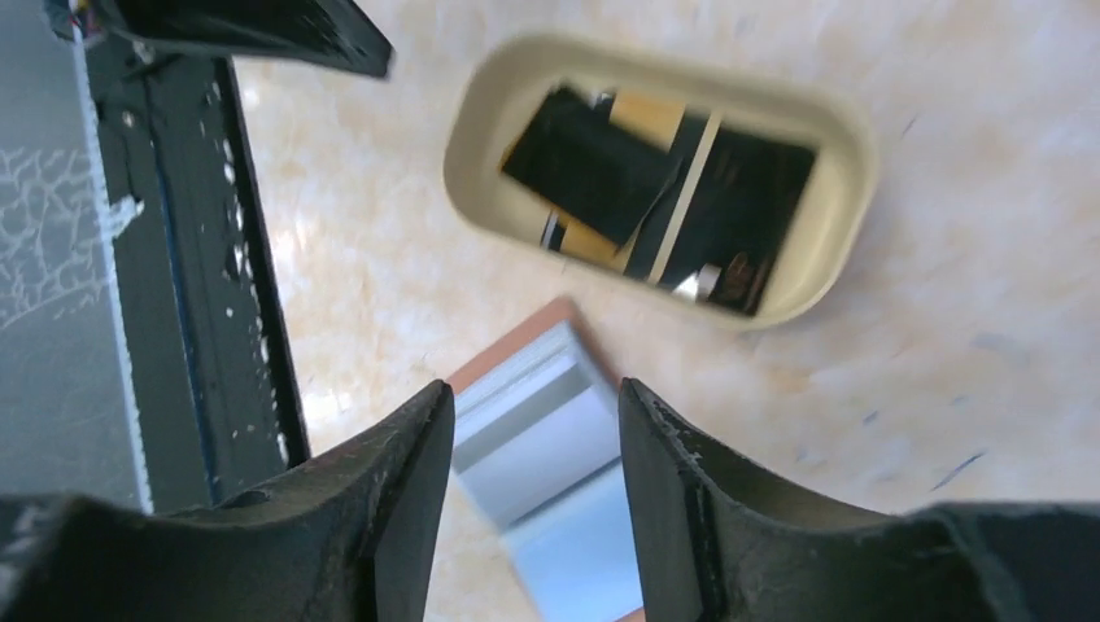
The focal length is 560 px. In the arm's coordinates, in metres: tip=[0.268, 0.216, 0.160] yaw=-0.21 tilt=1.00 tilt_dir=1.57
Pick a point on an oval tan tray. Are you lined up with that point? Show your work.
Oval tan tray: at (781, 110)
Going straight down, the gripper lands at: (623, 383)
Error right in the image ≈ 0.077 m
Error up in the image ≈ 0.128 m
Image right, in the arm's axes = (cos(yaw), sin(yaw)) = (cos(-0.21), sin(-0.21)) = (0.978, -0.208)
Image up, in the arm's axes = (-sin(yaw), cos(yaw)) = (0.208, 0.978)
Move = error right × image right + error up × image up = 0.077 × (0.978, -0.208) + 0.128 × (0.208, 0.978) = (0.102, 0.109) m
Goal = tip + move = (0.268, 0.216) + (0.102, 0.109) = (0.370, 0.325) m
Distance to move = √(0.102² + 0.109²) = 0.149 m
Lined up (within 0.02 m)? 0.149 ≥ 0.02, so no
